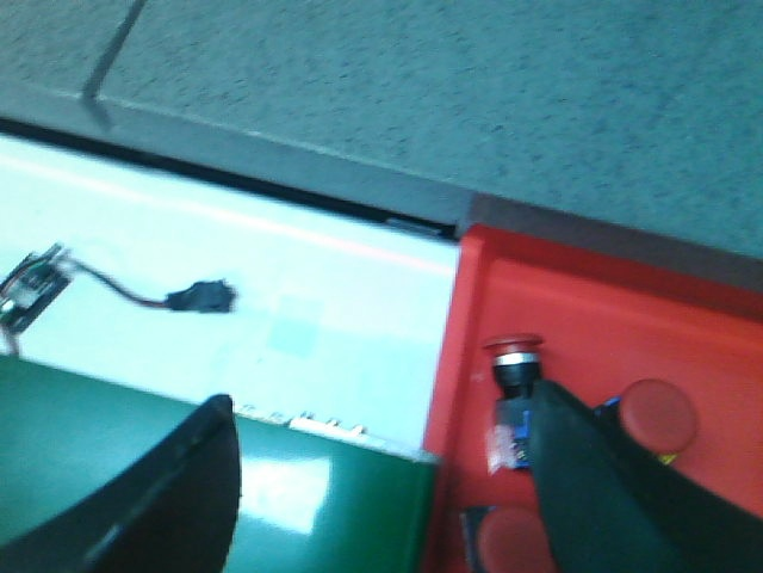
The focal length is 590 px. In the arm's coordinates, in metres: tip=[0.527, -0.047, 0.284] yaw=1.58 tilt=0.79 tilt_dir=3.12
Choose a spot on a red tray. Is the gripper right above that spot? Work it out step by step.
Red tray: pixel (572, 310)
Going straight down, the gripper lands at: (384, 500)
Offset right in the image ~ 0.130 m
Offset up in the image ~ 0.121 m
Image right, in the arm's axes = (cos(yaw), sin(yaw)) = (cos(1.58), sin(1.58)) = (-0.009, 1.000)
Image up, in the arm's axes = (-sin(yaw), cos(yaw)) = (-1.000, -0.009)
Move = offset right * image right + offset up * image up = 0.130 * (-0.009, 1.000) + 0.121 * (-1.000, -0.009) = (-0.122, 0.129) m
Target = tip + move = (0.527, -0.047) + (-0.122, 0.129) = (0.405, 0.082) m
Length of the move = sqrt((-0.122)**2 + 0.129**2) = 0.178 m
Lined up (within 0.02 m)? 0.178 >= 0.02, so no
